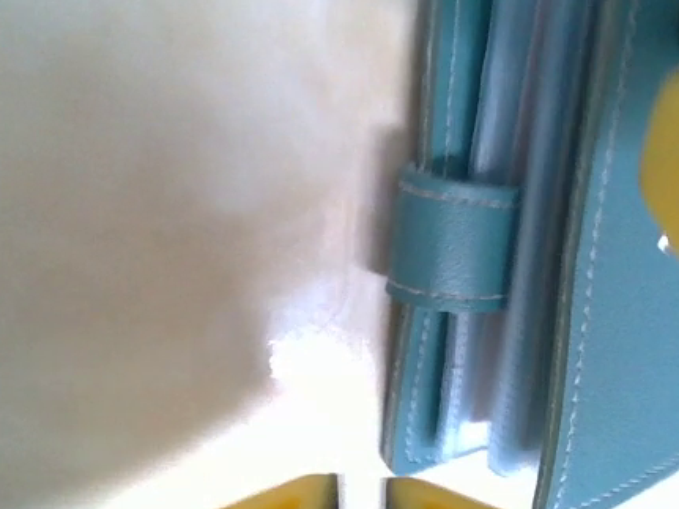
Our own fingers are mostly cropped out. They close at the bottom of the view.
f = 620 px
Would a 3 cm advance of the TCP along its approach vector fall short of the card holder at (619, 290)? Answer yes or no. no
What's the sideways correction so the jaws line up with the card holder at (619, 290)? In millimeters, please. About 41 mm right, I think.
